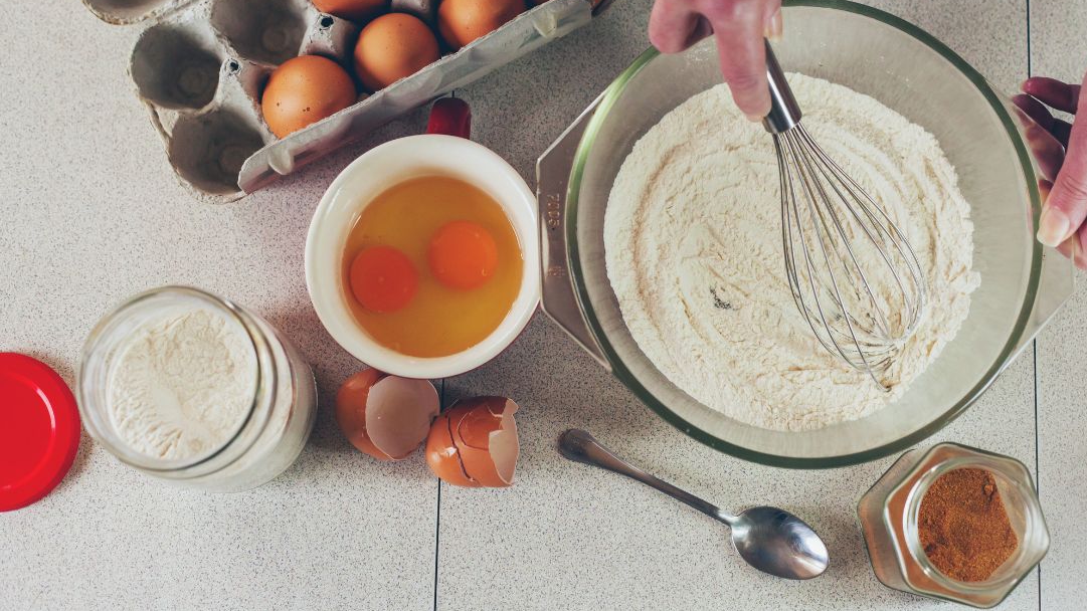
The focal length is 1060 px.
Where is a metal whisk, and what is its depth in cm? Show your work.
Location: (840, 247)
Edge pixels: (767, 43), (888, 385)
Apparent span = √((888 − 767)² + (385 − 43)²) = 363 px
Physical span ≈ 17.7 cm
Depth = focal length × physical span ÷ apparent span = 1060 × 17.7 ÷ 363 = 51.7 cm
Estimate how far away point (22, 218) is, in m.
0.569
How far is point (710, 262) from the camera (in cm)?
52.0
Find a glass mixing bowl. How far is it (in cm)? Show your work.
Location: (892, 83)
Edge pixels: (544, 217), (1069, 264)
Apparent span = √((1069 − 544)² + (264 − 217)²) = 527 px
Physical span ≈ 25.4 cm
Depth = focal length × physical span ÷ apparent span = 1060 × 25.4 ÷ 527 = 51.1 cm
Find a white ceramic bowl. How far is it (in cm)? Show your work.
Location: (378, 183)
Edge pixels: (344, 347), (484, 147)
Apparent span = √((484 − 344)² + (347 − 147)²) = 244 px
Physical span ≈ 11.9 cm
Depth = focal length × physical span ÷ apparent span = 1060 × 11.9 ÷ 244 = 51.7 cm
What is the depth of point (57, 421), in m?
0.551
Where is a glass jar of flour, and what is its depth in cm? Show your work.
Location: (195, 391)
Edge pixels: (84, 348), (309, 434)
Apparent span = √((309 − 84)² + (434 − 348)²) = 241 px
Physical span ≈ 11.3 cm
Depth = focal length × physical span ÷ apparent span = 1060 × 11.3 ÷ 241 = 49.7 cm
